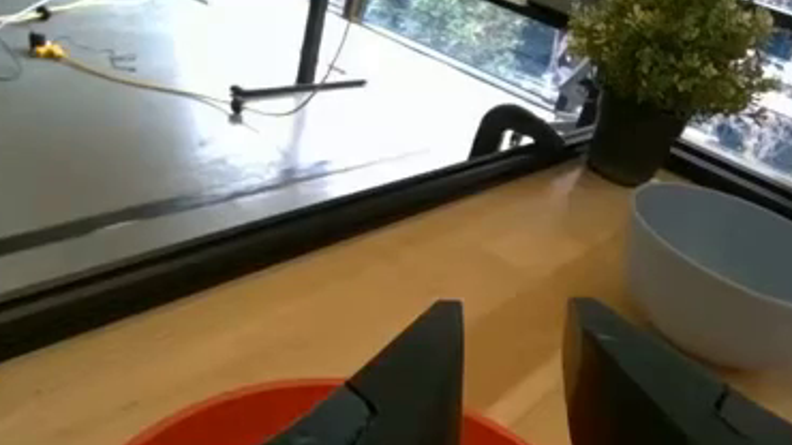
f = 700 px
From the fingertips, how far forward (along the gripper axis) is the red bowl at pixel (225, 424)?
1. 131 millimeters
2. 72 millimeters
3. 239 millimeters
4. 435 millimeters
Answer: 2.
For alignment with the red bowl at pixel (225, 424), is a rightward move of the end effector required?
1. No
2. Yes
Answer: 1.
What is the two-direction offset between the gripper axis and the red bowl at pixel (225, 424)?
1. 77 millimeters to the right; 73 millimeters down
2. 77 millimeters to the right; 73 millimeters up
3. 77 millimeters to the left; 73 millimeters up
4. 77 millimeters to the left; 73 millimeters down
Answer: 4.
